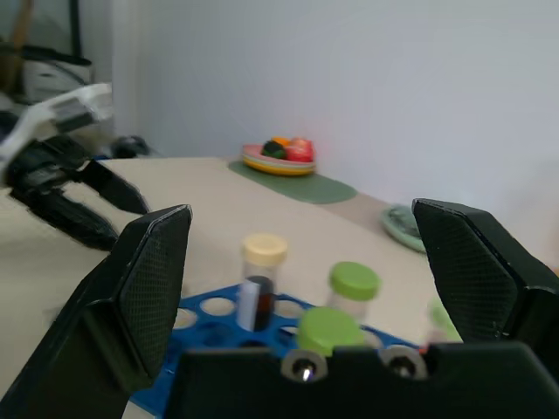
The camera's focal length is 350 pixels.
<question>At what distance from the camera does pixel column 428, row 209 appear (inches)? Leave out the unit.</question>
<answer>3.7</answer>
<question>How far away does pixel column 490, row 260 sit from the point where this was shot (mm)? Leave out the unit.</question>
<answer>69</answer>
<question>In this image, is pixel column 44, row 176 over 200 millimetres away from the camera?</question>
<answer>yes</answer>
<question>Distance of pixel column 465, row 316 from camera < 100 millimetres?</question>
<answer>yes</answer>
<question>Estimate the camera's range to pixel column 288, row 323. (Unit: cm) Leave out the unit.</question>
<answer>28.9</answer>
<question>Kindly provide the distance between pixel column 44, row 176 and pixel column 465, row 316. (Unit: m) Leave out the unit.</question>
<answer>0.284</answer>
